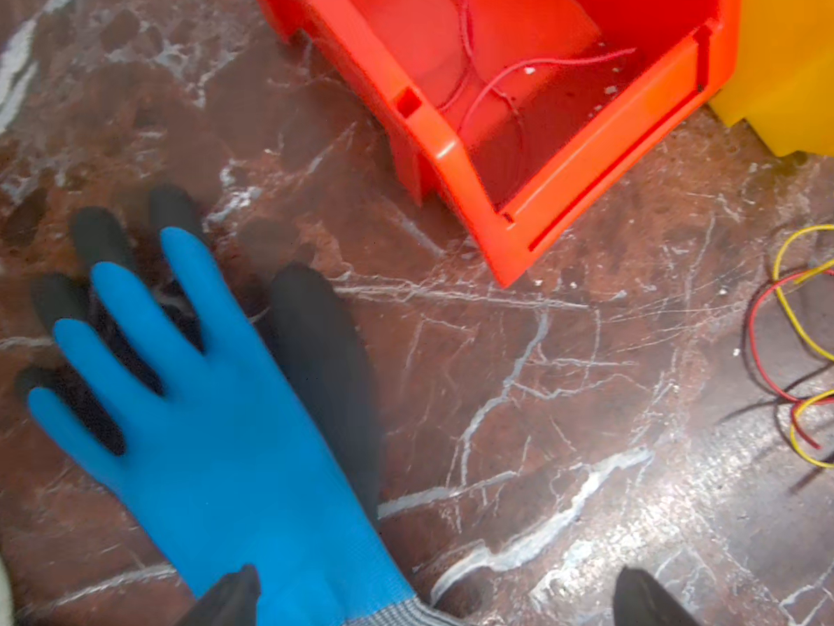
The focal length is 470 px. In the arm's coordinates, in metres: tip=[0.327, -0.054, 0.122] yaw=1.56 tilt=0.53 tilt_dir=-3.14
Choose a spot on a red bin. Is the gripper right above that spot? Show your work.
Red bin: at (591, 5)
Going straight down, the gripper lands at: (436, 467)
Error right in the image: about 0.068 m
Error up in the image: about 0.188 m
Image right, in the arm's axes = (cos(yaw), sin(yaw)) = (cos(1.56), sin(1.56)) = (0.011, 1.000)
Image up, in the arm's axes = (-sin(yaw), cos(yaw)) = (-1.000, 0.011)
Move = error right * image right + error up * image up = 0.068 * (0.011, 1.000) + 0.188 * (-1.000, 0.011) = (-0.187, 0.070) m
Target = tip + move = (0.327, -0.054) + (-0.187, 0.070) = (0.140, 0.016) m
Length of the move = sqrt((-0.187)^2 + 0.070^2) = 0.200 m
Lined up (within 0.02 m)? 0.200 >= 0.02, so no
